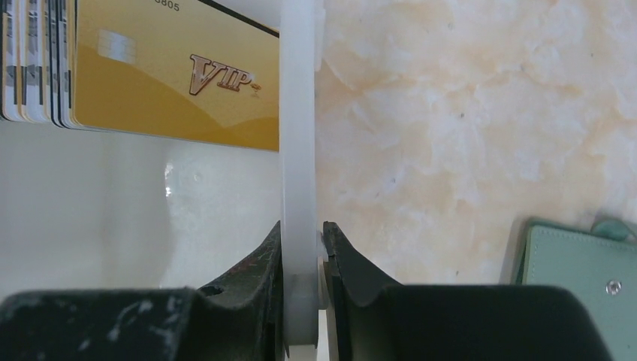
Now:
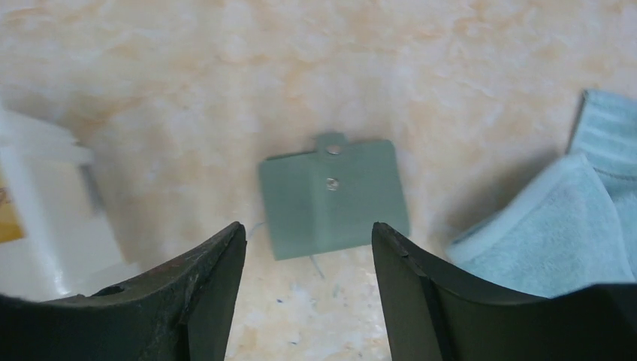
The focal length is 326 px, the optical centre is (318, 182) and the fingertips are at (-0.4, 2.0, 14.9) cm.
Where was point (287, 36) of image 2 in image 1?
[613, 74]
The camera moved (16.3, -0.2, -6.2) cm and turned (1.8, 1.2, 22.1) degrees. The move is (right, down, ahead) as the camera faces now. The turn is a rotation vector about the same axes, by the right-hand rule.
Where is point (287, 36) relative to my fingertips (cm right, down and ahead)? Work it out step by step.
Same point in image 1: (613, 74)
Lens distortion: small
Without the rotation = (613, 74) rotated by (-1.8, -1.2, -22.1) degrees = (539, -11)
Disparity in x = 539 - 287 = 252 px
Pixels from centre = 539 - 318 = 221 px
Depth = (focal length · move right - pixels from centre · move ahead) / disparity = (326 · 16.3 - 221 · (-6.2)) / 252 = (5313.8 - (-1370.2)) / 252 = 6684 / 252 = 26.5 cm
Right of the camera = (x - centre x) · depth / focal length = (287 - 318) · 26.5 / 326 = -2.5 cm
Down from the camera = (y - centre y) · depth / focal length = (36 - 182) · 26.5 / 326 = -11.9 cm
Offset = (right, down, depth) - fingertips = (-2.5, -11.9, 26.5) - (-0.4, 2.0, 14.9) = (-2.1, -13.9, 11.6) cm
Is that point where the fingertips would close? no
